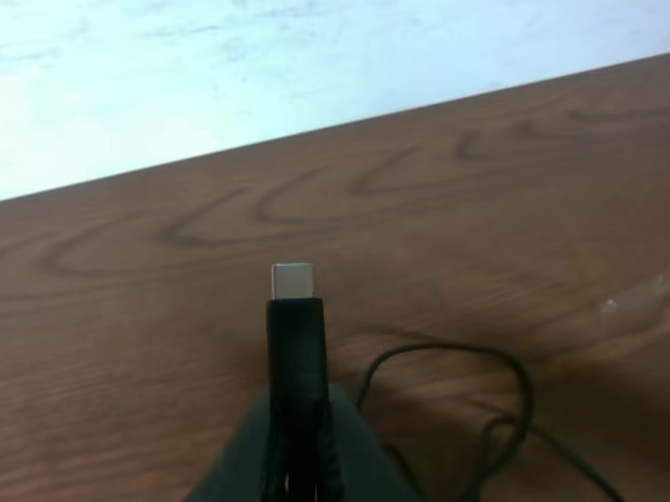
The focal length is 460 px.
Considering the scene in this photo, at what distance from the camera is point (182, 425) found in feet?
1.072

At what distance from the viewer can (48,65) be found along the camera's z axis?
1.229 ft

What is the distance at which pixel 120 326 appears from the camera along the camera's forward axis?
14.63 inches

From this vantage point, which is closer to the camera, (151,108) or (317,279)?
(317,279)

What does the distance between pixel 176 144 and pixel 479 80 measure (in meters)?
0.373

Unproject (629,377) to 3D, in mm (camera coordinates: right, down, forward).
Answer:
(228, 99, 369)

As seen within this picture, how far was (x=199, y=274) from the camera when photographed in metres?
0.407

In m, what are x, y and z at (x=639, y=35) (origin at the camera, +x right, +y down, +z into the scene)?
(0.396, -0.282, 0.620)

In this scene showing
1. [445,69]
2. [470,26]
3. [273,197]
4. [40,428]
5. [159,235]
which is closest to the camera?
[40,428]

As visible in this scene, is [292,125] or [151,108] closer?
[151,108]

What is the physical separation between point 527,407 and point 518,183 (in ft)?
0.802

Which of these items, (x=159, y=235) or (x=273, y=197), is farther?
(x=273, y=197)

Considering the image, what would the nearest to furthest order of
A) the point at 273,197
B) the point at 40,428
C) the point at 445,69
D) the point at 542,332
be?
the point at 40,428 < the point at 542,332 < the point at 273,197 < the point at 445,69

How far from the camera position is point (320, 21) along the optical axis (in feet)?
1.441

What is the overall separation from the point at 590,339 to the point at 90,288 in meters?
0.429

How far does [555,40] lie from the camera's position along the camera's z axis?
0.571 metres

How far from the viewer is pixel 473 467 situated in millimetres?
323

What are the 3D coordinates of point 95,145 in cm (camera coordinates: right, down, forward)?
(-24.4, -10.7, 44.5)

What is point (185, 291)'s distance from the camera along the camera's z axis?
15.55 inches

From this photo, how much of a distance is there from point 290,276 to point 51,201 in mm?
468

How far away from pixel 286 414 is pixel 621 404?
366 millimetres

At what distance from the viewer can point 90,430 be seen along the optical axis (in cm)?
32.0

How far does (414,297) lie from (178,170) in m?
0.284
